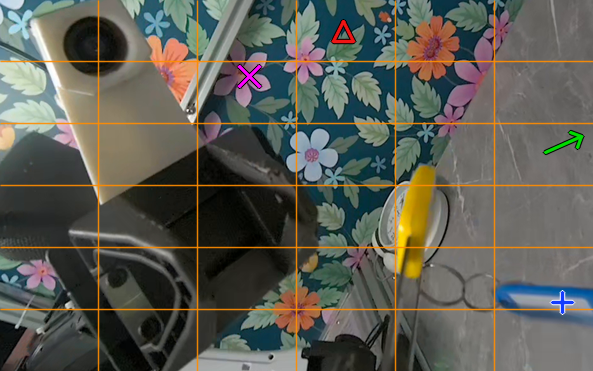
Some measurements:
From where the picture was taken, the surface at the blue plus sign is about 37.8 cm away.
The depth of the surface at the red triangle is 68.0 cm.
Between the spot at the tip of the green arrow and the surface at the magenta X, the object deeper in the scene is the surface at the magenta X.
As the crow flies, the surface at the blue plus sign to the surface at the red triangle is 48.7 cm.
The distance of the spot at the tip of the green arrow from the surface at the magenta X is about 48.5 cm.
